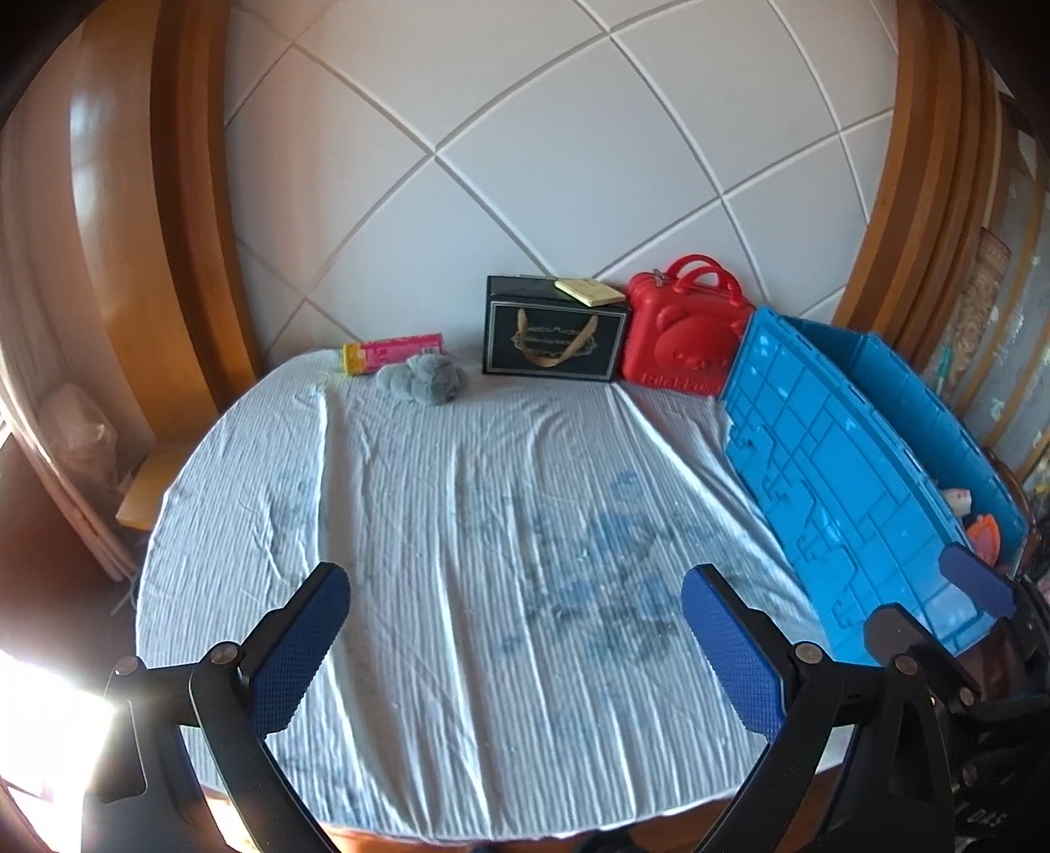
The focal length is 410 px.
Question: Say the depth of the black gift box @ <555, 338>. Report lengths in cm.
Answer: 77.3 centimetres.

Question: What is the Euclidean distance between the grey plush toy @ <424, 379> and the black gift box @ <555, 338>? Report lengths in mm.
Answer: 265 millimetres.

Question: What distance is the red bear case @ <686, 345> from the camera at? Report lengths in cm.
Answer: 73.7 centimetres.

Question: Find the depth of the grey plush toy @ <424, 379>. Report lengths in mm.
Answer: 715 millimetres.

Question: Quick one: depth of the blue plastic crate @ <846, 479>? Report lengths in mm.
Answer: 395 millimetres.

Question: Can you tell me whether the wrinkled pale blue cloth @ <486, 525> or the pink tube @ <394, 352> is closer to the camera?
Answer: The wrinkled pale blue cloth.

